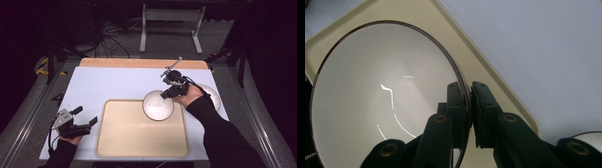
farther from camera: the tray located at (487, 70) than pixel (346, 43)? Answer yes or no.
yes
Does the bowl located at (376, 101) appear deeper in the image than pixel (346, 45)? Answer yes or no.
yes
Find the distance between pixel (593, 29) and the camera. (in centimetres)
26.0cm
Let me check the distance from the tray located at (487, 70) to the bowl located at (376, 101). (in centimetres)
17.3cm
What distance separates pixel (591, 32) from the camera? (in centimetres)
25.9cm
